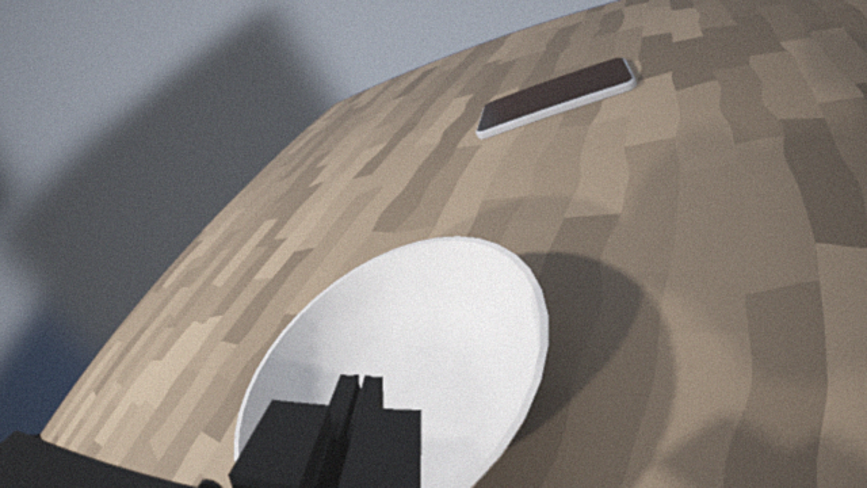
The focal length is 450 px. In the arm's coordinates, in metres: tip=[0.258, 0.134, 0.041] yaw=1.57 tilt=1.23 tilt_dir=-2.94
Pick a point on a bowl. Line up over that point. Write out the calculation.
Bowl: at (424, 347)
Where the gripper would land if lowered straight down: (456, 479)
Offset right in the image ≈ -0.021 m
Offset up in the image ≈ 0.082 m
Image right, in the arm's axes = (cos(yaw), sin(yaw)) = (cos(1.57), sin(1.57)) = (0.001, 1.000)
Image up, in the arm's axes = (-sin(yaw), cos(yaw)) = (-1.000, 0.001)
Move = offset right · image right + offset up · image up = -0.021 · (0.001, 1.000) + 0.082 · (-1.000, 0.001) = (-0.082, -0.021) m
New position = tip + move = (0.258, 0.134) + (-0.082, -0.021) = (0.176, 0.113) m
Distance to move = √((-0.082)² + (-0.021)²) = 0.085 m
Lined up to begin with (within 0.02 m)? 0.085 ≥ 0.02, so no
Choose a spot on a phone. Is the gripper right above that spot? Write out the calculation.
Phone: at (556, 96)
Where the gripper would land if lowered straight down: (456, 479)
Offset right in the image ≈ 0.108 m
Offset up in the image ≈ 0.312 m
Image right, in the arm's axes = (cos(yaw), sin(yaw)) = (cos(1.57), sin(1.57)) = (0.001, 1.000)
Image up, in the arm's axes = (-sin(yaw), cos(yaw)) = (-1.000, 0.001)
Move = offset right · image right + offset up · image up = 0.108 · (0.001, 1.000) + 0.312 · (-1.000, 0.001) = (-0.312, 0.108) m
New position = tip + move = (0.258, 0.134) + (-0.312, 0.108) = (-0.054, 0.242) m
Distance to move = √((-0.312)² + 0.108²) = 0.330 m
Lined up (within 0.02 m)? 0.330 ≥ 0.02, so no
